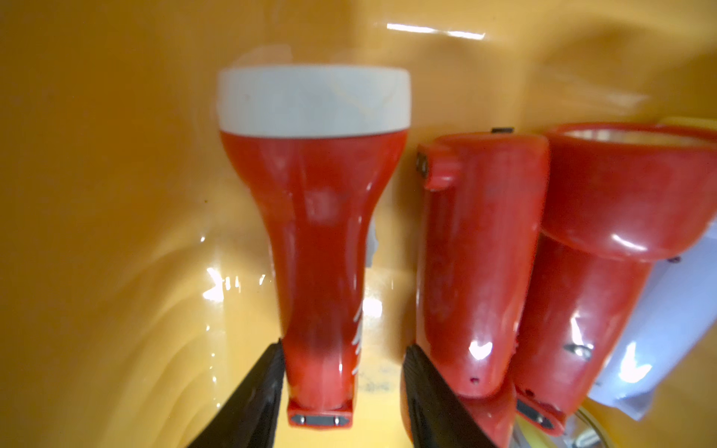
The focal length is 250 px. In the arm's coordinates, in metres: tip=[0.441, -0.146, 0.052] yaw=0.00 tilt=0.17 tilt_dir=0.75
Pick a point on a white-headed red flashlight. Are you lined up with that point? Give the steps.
White-headed red flashlight: pixel (317, 233)
Where the gripper would land: (348, 360)
Error right in the image ~ -0.009 m
Error up in the image ~ 0.053 m
Image right, in the arm's axes = (cos(yaw), sin(yaw)) = (cos(0.00), sin(0.00)) = (1.000, 0.000)
Image up, in the arm's axes = (-sin(yaw), cos(yaw)) = (0.000, 1.000)
Move = error right * image right + error up * image up = -0.009 * (1.000, 0.000) + 0.053 * (0.000, 1.000) = (-0.009, 0.053) m
Goal = tip + move = (0.441, -0.146) + (-0.009, 0.053) = (0.432, -0.093) m
Length of the move = sqrt((-0.009)**2 + 0.053**2) = 0.054 m
Lined up (within 0.02 m)? 0.054 >= 0.02, so no
